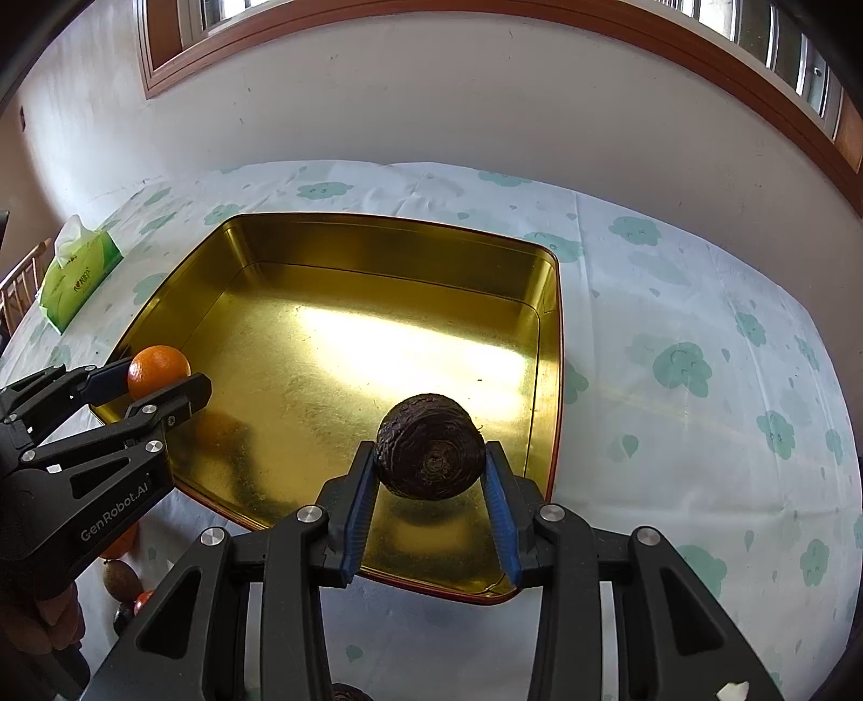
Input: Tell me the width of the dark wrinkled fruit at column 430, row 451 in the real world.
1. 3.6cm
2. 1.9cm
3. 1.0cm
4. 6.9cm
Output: 1
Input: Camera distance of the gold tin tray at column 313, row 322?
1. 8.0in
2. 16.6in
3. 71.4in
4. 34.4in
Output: 1
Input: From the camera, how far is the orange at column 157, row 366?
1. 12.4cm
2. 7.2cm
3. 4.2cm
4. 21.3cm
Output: 1
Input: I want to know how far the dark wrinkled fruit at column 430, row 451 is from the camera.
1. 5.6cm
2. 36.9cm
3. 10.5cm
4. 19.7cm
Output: 3
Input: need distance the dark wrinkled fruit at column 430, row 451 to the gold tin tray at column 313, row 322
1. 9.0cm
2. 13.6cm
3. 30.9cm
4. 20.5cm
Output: 2
